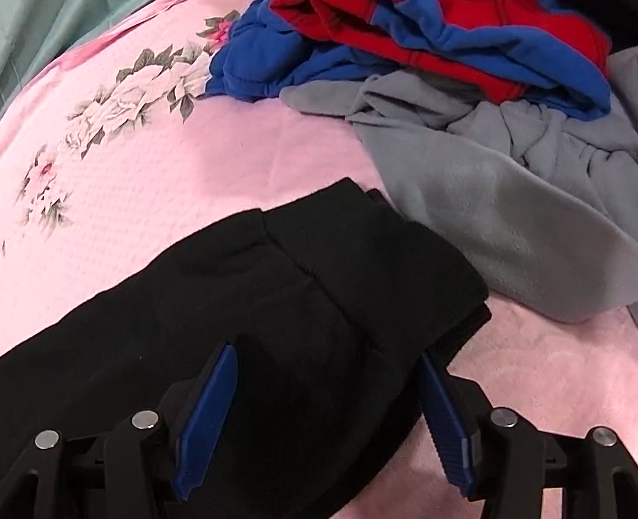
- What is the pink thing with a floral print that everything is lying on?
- A bedsheet or bed cover
- Is the pants located at <224, 331> less than 5.5cm out from the lens? (Y/N)
- N
- How far off is the spot at pixel <394, 367> from whoever took this picture?
- Approx. 11cm
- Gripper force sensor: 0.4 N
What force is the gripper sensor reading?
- 0.4 N
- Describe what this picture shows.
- A gripper with blue pads is over a black garment on a pink floral cover, with grey, blue and red clothes piled nearby.
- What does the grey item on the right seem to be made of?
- Soft fabric
- Next, the distance between the spot at pixel <521, 8> and the pants located at <224, 331>.
- Approx. 19cm
- Order the spot at pixel <88, 65> and the spot at pixel <362, 298> by distance to the camera: which is closest?
- The spot at pixel <362, 298>
